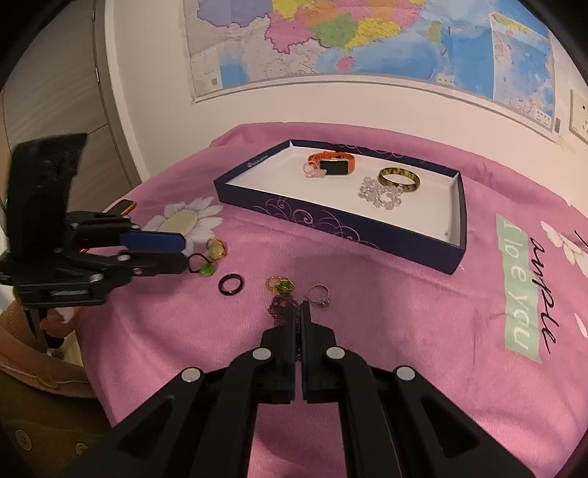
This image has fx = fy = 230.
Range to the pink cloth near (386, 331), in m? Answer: approximately 0.141 m
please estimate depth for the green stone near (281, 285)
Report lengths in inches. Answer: approximately 6.9 in
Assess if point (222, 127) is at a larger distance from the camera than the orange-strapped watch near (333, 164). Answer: yes
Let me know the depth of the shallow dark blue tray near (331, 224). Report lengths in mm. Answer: approximately 211 mm
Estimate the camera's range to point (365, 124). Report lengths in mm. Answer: approximately 374 mm
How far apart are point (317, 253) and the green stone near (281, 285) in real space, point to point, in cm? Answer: approximately 4.9 cm
